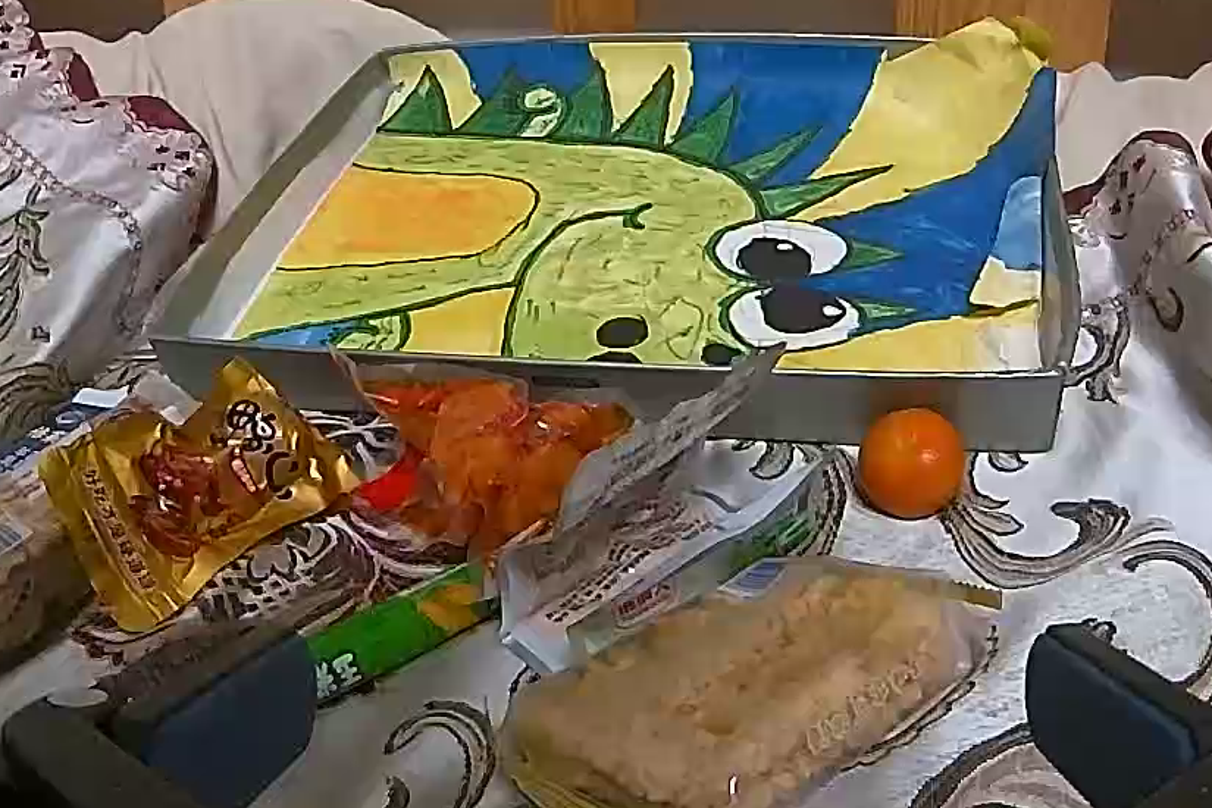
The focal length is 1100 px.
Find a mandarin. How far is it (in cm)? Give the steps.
Position in the image: (913, 463)
Edges: (911, 407), (911, 520)
Apparent span = 520 - 407 = 113 px
Physical span ~ 3.5 cm
Depth = focal length * physical span / apparent span = 1100 * 3.5 / 113 = 34.1 cm
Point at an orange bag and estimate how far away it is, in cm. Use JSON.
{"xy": [513, 460], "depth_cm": 30.7}
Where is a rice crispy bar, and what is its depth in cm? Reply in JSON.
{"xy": [748, 710], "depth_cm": 22.9}
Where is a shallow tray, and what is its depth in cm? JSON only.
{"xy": [1057, 298], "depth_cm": 37.8}
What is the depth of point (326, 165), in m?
0.54
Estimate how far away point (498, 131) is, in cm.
56.0
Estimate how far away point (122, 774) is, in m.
0.07
